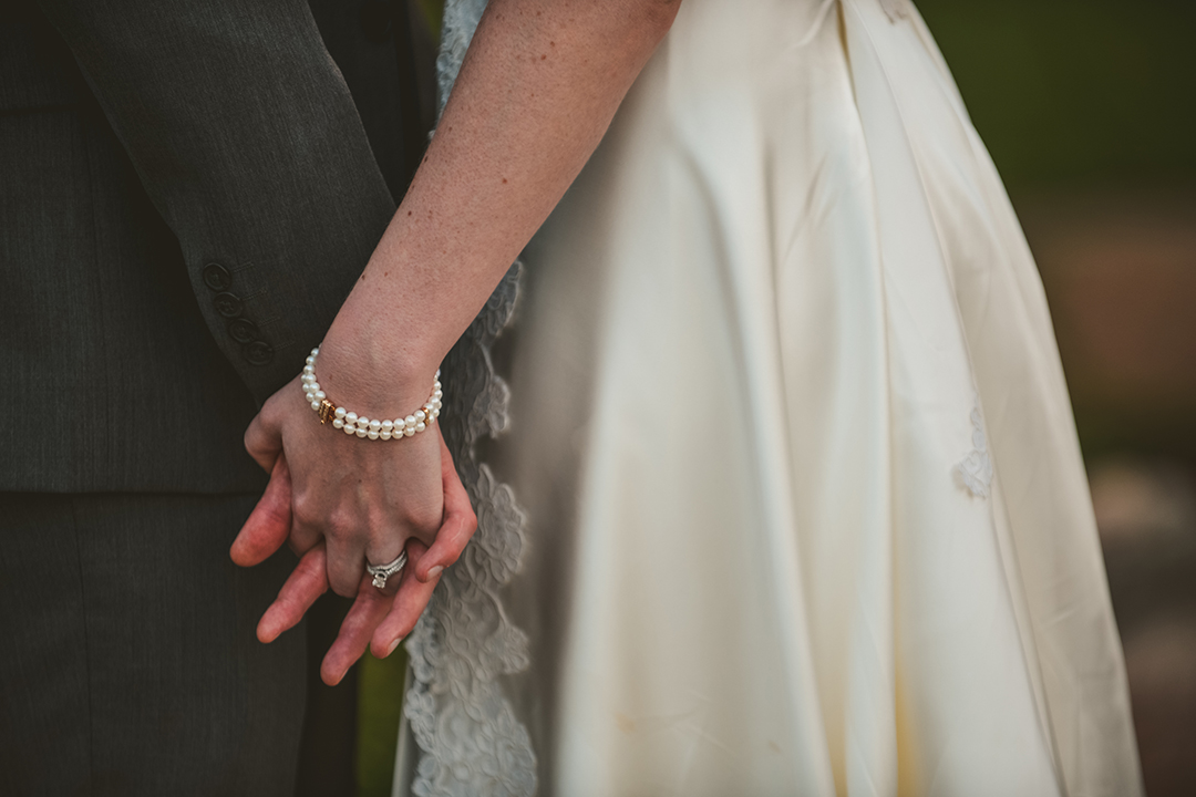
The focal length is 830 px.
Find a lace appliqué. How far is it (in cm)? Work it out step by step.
Location: (976, 461)
Endpoints: (976, 496), (977, 403)
Apparent size = √((977 - 976)² + (496 - 403)²) = 93 px
Physical size ≈ 4.7 cm
Depth = focal length · physical size / apparent size = 830 · 4.7 / 93 = 41.9 cm
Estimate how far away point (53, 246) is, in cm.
39.5
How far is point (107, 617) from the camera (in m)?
0.421
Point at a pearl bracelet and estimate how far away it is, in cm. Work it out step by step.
Location: (361, 421)
Endpoints: (303, 394), (431, 424)
Apparent size = √((431 - 303)² + (424 - 394)²) = 131 px
Physical size ≈ 5.9 cm
Depth = focal length · physical size / apparent size = 830 · 5.9 / 131 = 37.4 cm
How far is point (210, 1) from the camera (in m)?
0.357
